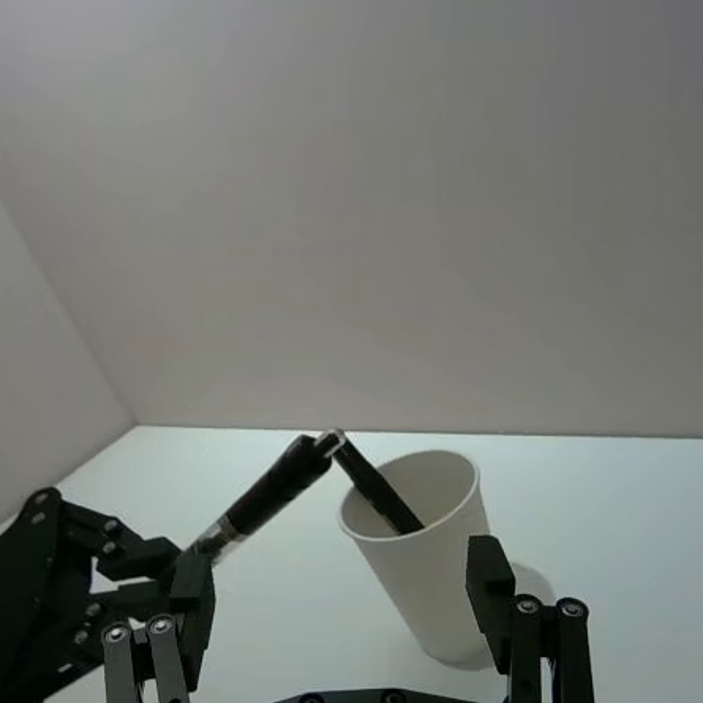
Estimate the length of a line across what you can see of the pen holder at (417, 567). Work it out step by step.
Physical size ≈ 13.2 cm
Edge pixels: (402, 457), (437, 659)
Apparent size = √((437 - 402)² + (659 - 457)²) = 205 px
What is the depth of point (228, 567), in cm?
58.4
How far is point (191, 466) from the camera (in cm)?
80.6
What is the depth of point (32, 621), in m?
0.239
